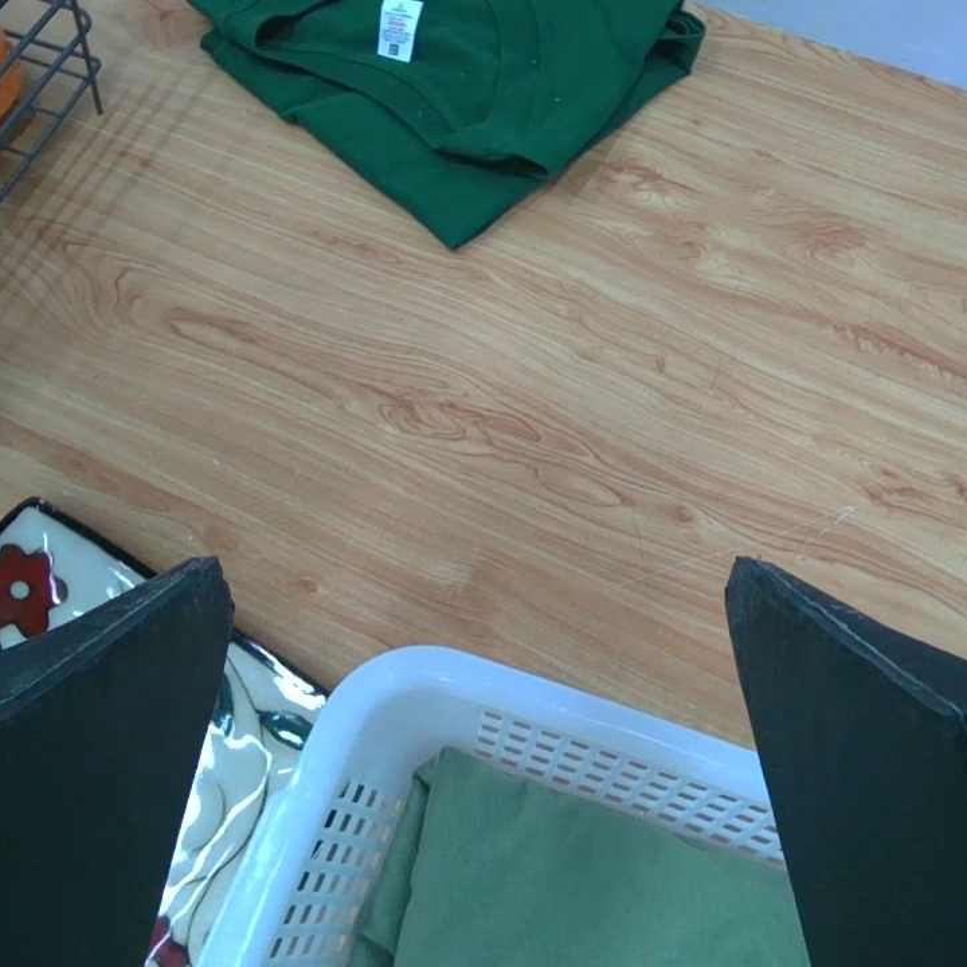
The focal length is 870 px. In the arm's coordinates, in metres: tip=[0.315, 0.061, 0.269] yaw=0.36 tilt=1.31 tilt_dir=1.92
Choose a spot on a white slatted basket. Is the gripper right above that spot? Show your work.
White slatted basket: pixel (423, 700)
Where the gripper would land: (470, 732)
Error right in the picture ≈ -0.016 m
Error up in the picture ≈ 0.008 m
Picture right, in the arm's axes = (cos(yaw), sin(yaw)) = (cos(0.36), sin(0.36)) = (0.936, 0.352)
Picture up, in the arm's axes = (-sin(yaw), cos(yaw)) = (-0.352, 0.936)
Move = error right * picture right + error up * picture up = -0.016 * (0.936, 0.352) + 0.008 * (-0.352, 0.936) = (-0.018, 0.002) m
Goal = tip + move = (0.315, 0.061) + (-0.018, 0.002) = (0.297, 0.063) m
Length of the move = sqrt((-0.018)^2 + 0.002^2) = 0.018 m
Lined up (within 0.02 m)? 0.018 < 0.02, so yes
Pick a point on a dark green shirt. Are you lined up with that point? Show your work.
Dark green shirt: pixel (459, 125)
Where the gripper would land: (470, 732)
Error right in the picture ≈ -0.008 m
Error up in the picture ≈ 0.342 m
Picture right, in the arm's axes = (cos(yaw), sin(yaw)) = (cos(0.36), sin(0.36)) = (0.936, 0.352)
Picture up, in the arm's axes = (-sin(yaw), cos(yaw)) = (-0.352, 0.936)
Move = error right * picture right + error up * picture up = -0.008 * (0.936, 0.352) + 0.342 * (-0.352, 0.936) = (-0.128, 0.317) m
Goal = tip + move = (0.315, 0.061) + (-0.128, 0.317) = (0.187, 0.378) m
Length of the move = sqrt((-0.128)^2 + 0.317^2) = 0.342 m
Lined up (within 0.02 m)? 0.342 >= 0.02, so no
